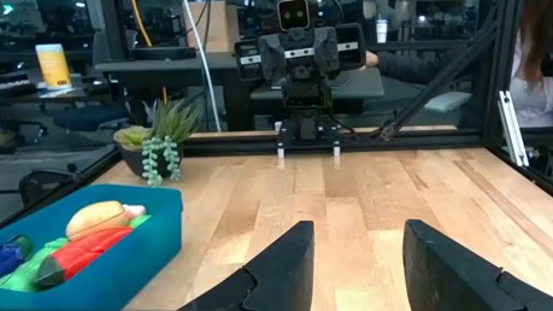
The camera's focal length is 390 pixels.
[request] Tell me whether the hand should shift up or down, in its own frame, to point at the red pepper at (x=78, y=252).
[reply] Down.
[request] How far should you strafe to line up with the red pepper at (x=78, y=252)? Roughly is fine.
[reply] Left: 220 mm.
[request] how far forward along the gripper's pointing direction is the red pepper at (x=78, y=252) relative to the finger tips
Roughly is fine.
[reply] Approx. 187 mm.
